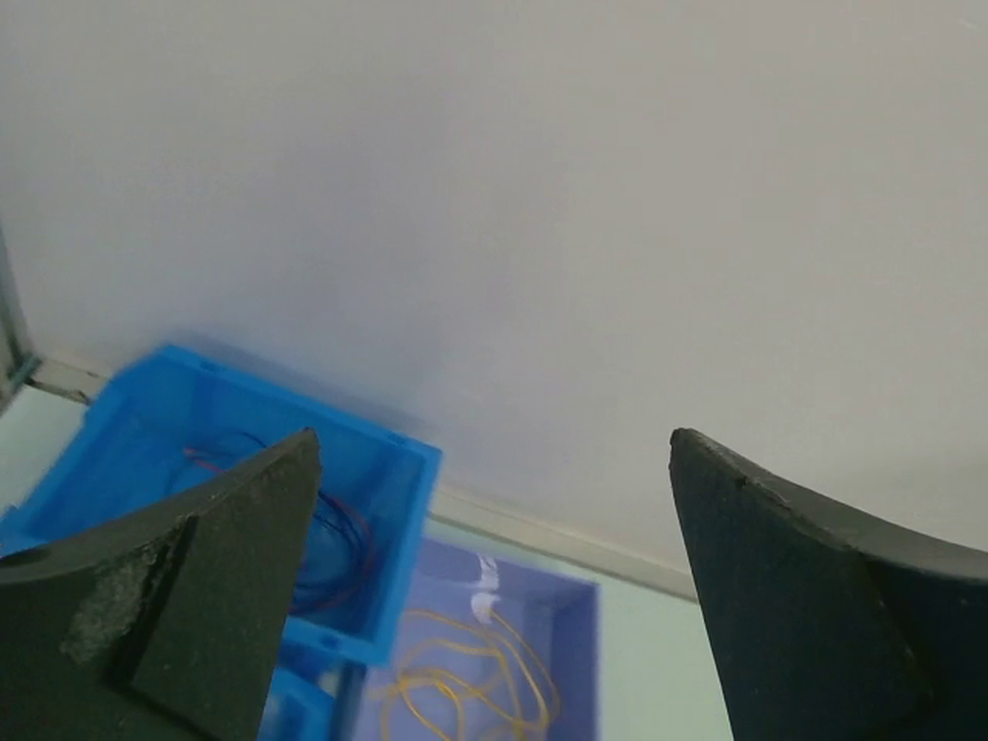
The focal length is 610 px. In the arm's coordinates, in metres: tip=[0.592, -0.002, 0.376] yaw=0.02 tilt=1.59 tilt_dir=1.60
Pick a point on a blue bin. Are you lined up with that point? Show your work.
Blue bin: at (176, 402)
Where the gripper would land, going straight down: (305, 694)
Gap right in the picture ≈ -0.125 m
Gap up in the picture ≈ 0.181 m
Picture right, in the arm's axes = (cos(yaw), sin(yaw)) = (cos(0.02), sin(0.02)) = (1.000, 0.020)
Picture up, in the arm's axes = (-sin(yaw), cos(yaw)) = (-0.020, 1.000)
Move = gap right × picture right + gap up × picture up = -0.125 × (1.000, 0.020) + 0.181 × (-0.020, 1.000) = (-0.129, 0.178) m
Goal = tip + move = (0.592, -0.002) + (-0.129, 0.178) = (0.463, 0.176) m
Distance to move = √((-0.129)² + 0.178²) = 0.220 m
Lined up (within 0.02 m)? 0.220 ≥ 0.02, so no
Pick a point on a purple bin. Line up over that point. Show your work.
Purple bin: at (550, 609)
Where the gripper would land, going straight down: (305, 694)
Gap right in the picture ≈ 0.198 m
Gap up in the picture ≈ 0.099 m
Picture right, in the arm's axes = (cos(yaw), sin(yaw)) = (cos(0.02), sin(0.02)) = (1.000, 0.020)
Picture up, in the arm's axes = (-sin(yaw), cos(yaw)) = (-0.020, 1.000)
Move = gap right × picture right + gap up × picture up = 0.198 × (1.000, 0.020) + 0.099 × (-0.020, 1.000) = (0.196, 0.103) m
Goal = tip + move = (0.592, -0.002) + (0.196, 0.103) = (0.788, 0.101) m
Distance to move = √(0.196² + 0.103²) = 0.221 m
Lined up to begin with (within 0.02 m)? 0.221 ≥ 0.02, so no
